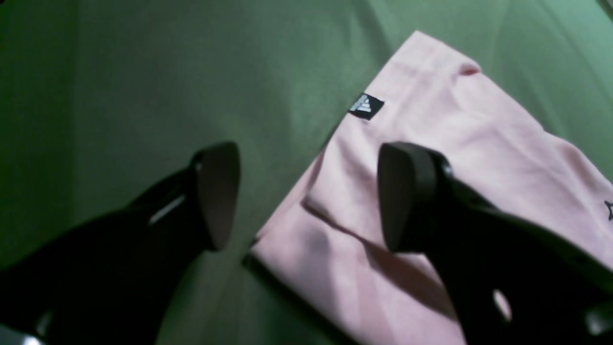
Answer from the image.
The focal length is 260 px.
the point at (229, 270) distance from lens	5.4 inches
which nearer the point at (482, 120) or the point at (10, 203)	the point at (10, 203)
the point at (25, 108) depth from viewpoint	5.4 inches
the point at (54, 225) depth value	4.9 inches
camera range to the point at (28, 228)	4.8 inches
